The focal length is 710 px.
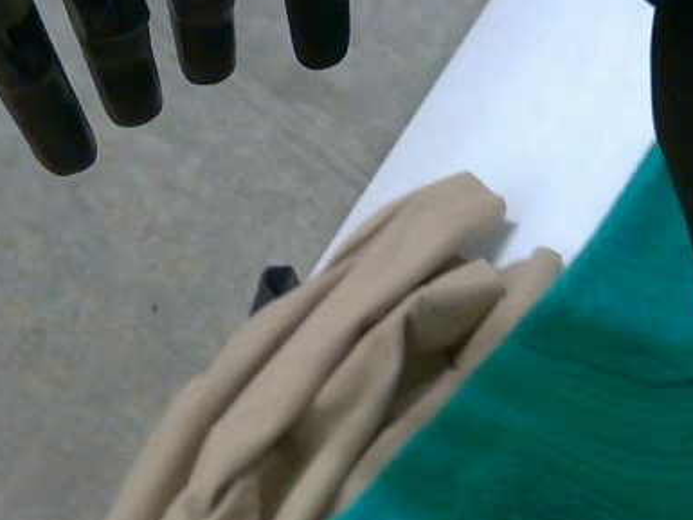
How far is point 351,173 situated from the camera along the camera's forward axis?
2.226 ft

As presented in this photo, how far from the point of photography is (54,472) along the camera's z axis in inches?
23.16

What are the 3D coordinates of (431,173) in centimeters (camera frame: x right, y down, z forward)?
(6.3, -6.3, 53.5)

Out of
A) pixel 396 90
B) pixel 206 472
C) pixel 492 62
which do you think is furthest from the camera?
pixel 396 90

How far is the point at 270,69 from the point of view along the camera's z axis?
651 millimetres

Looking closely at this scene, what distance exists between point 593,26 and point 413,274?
22.4cm

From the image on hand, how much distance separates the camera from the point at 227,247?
63.8 centimetres

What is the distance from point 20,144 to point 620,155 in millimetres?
467

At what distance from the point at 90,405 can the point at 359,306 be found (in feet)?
1.233

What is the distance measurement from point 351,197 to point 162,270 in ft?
0.620

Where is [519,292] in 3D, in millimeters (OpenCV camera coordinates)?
(73, 14, 302)

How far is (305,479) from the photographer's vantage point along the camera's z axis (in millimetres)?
256

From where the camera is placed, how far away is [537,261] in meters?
0.310

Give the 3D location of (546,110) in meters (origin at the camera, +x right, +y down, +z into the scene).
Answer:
(0.117, -0.087, 0.424)

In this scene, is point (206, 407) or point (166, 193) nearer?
point (206, 407)

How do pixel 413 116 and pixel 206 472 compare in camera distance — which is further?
pixel 413 116

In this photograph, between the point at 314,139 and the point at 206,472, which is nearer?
the point at 206,472

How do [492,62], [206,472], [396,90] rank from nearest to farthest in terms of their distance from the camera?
[206,472] → [492,62] → [396,90]

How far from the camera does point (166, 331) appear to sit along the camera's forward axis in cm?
62.0

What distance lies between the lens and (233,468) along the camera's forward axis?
0.926ft

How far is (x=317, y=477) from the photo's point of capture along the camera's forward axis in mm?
252

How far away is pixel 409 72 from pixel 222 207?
22.5 centimetres

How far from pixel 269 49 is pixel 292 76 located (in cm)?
3.1
